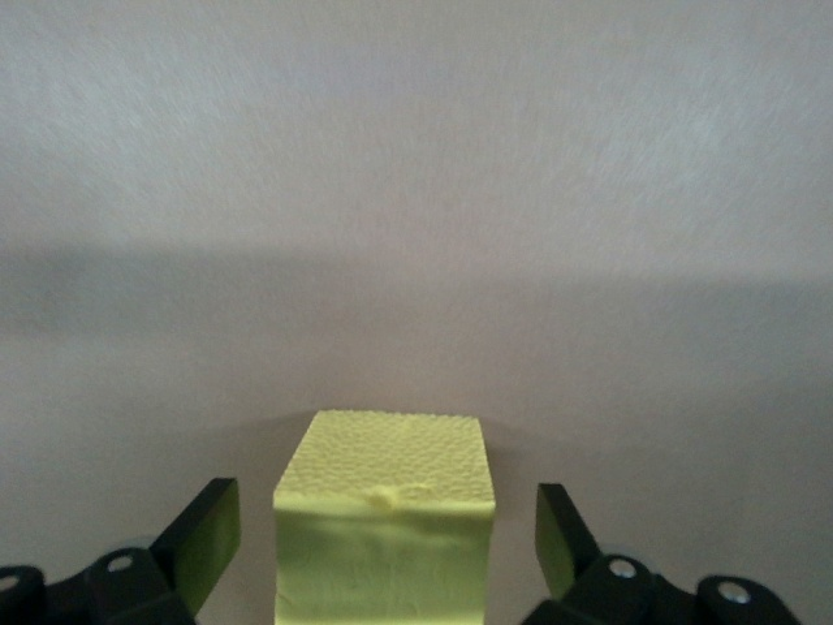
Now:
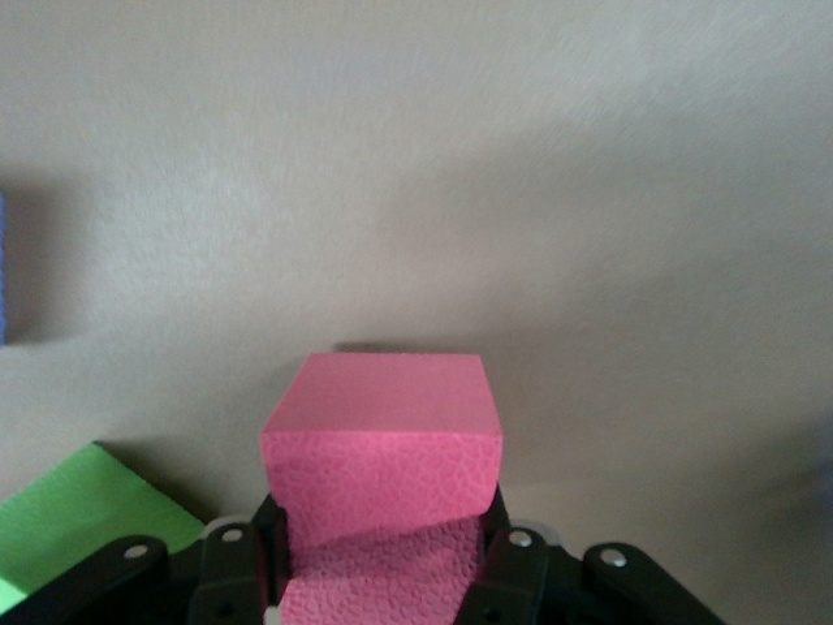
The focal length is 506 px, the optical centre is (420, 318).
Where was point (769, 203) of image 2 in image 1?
[151, 170]
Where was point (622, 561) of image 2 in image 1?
on the gripper
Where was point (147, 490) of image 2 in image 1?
out of view
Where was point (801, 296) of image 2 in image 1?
[169, 278]
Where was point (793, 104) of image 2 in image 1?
[187, 79]
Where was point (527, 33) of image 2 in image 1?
out of view
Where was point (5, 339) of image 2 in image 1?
out of view
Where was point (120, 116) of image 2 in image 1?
out of view
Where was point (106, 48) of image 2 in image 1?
out of view
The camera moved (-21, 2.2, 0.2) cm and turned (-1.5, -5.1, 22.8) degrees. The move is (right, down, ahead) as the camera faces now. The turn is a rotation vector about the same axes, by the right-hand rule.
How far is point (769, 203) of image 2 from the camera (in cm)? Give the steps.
Same point in image 1: (151, 170)
Lens distortion: small
Without the rotation = (151, 170) rotated by (1.5, 5.1, -22.8) degrees = (167, 266)
Disparity in x = 167 - 769 = -602 px
Pixels from centre = 167 - 420 = -253 px
Depth = (focal length * move right - pixels from centre * move ahead) / disparity = (506 * (-21) - (-253) * 0.2) / (-602) = (-10626 - (-50.6)) / (-602) = -10575.4 / (-602) = 17.6 cm
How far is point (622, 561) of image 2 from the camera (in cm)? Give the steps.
Same point in image 1: it moves with the camera, so can't triangulate
Depth ~ 10.4 cm
